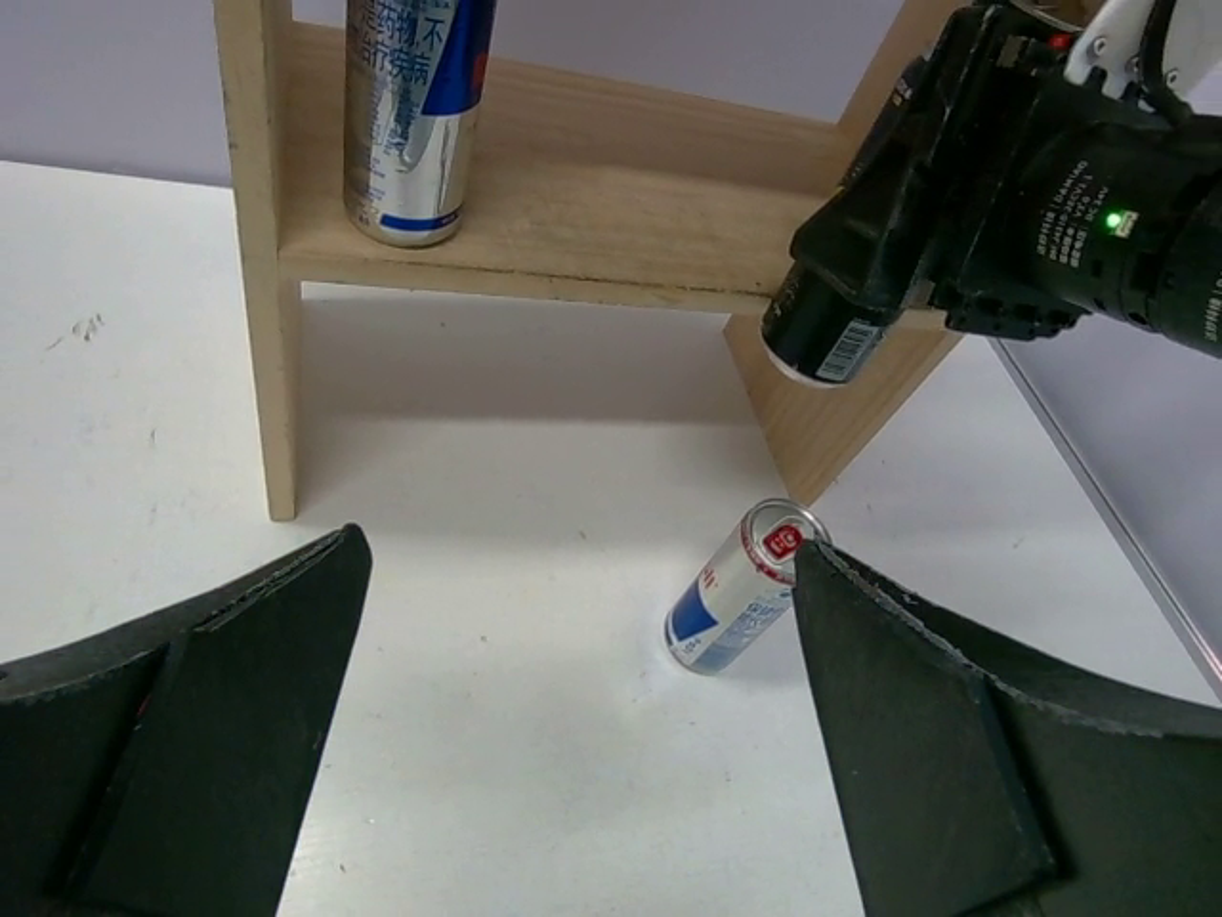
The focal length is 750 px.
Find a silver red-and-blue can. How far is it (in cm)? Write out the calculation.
Pixel: (739, 593)
Edges: (711, 560), (780, 615)
Apparent span = √((780 - 711)² + (615 - 560)²) = 88 px
Physical span ≈ 4.9 cm
Distance from the camera = focal length × physical span / apparent span = 750 × 4.9 / 88 = 41.8 cm
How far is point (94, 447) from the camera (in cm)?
46.4
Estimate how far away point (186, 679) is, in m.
0.087
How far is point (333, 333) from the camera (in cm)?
57.0
